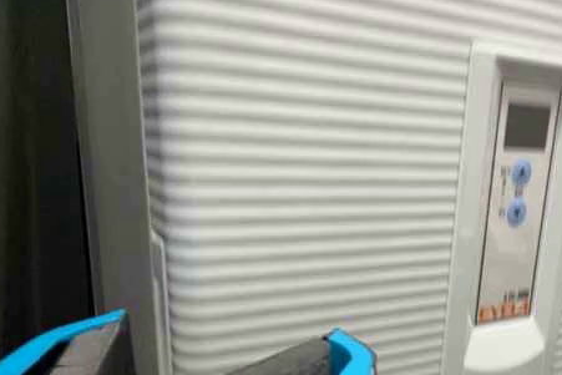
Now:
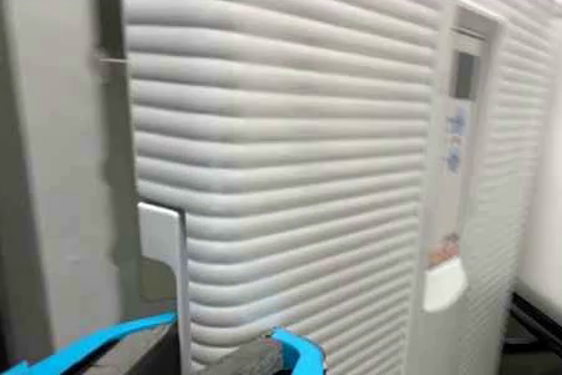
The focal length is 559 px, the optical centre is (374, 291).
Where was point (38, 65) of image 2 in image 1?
[200, 134]
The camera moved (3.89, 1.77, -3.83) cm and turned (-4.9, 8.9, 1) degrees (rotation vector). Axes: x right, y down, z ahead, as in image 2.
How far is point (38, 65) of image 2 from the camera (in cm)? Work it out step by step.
In image 1: (200, 134)
Lens distortion: small
With the camera's turn undone = (200, 134) rotated by (4.9, -8.9, -1) degrees = (89, 73)
Shift in x = 89 - 38 = 51 px
Pixels from centre = 89 - 374 = -285 px
Depth = (focal length * move right - pixels from centre * move ahead) / shift = (559 * 3.89 - (-285) * (-3.83)) / 51 = (2174.51 - 1091.55) / 51 = 1082.96 / 51 = 21.2 cm
